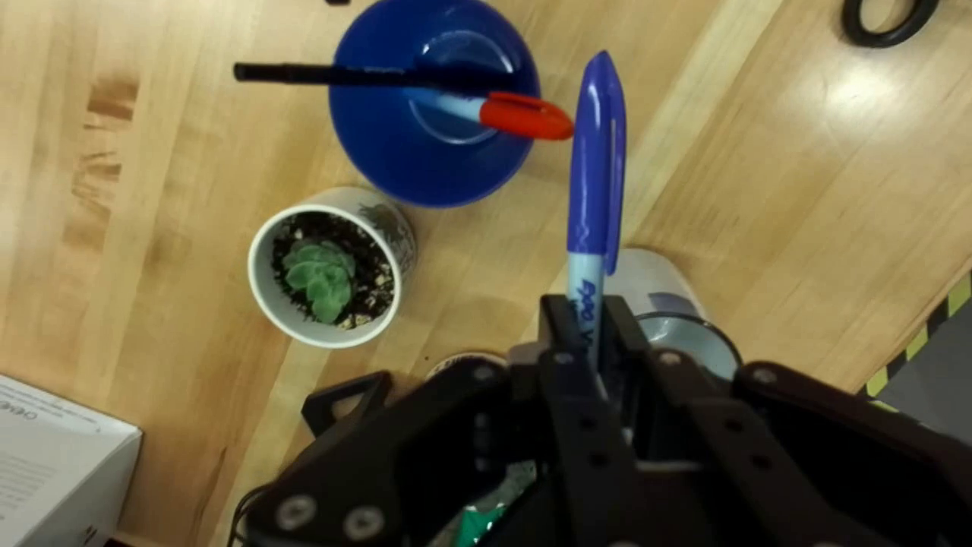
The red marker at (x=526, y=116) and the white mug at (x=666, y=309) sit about 10cm from each other.
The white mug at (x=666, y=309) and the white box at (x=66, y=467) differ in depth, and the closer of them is the white mug.
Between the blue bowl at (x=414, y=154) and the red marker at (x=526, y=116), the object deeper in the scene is the blue bowl.
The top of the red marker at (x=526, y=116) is 12cm above the work surface.
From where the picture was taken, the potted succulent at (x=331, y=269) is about 29cm away.
